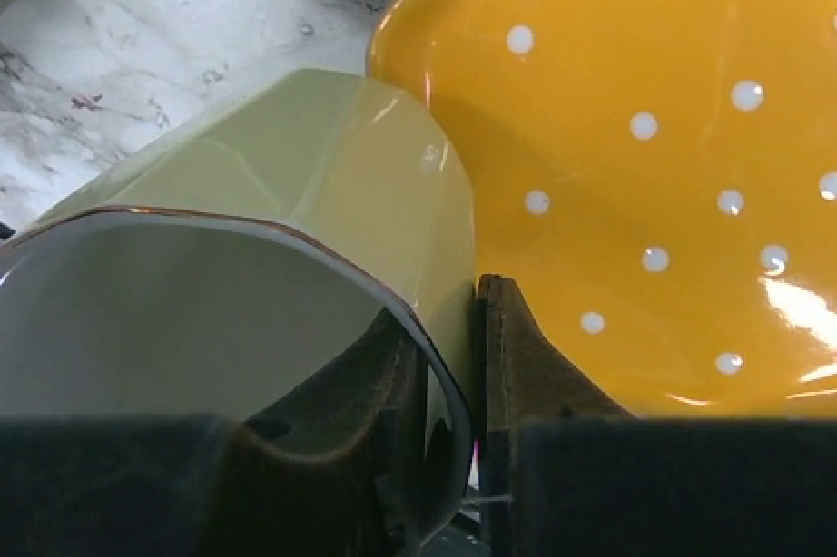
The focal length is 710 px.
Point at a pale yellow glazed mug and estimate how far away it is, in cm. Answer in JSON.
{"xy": [204, 276], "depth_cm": 14.6}
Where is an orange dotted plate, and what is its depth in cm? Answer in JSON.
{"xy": [732, 40], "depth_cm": 19.7}
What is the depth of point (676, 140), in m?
0.208
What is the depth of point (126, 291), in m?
0.131
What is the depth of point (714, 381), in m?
0.233
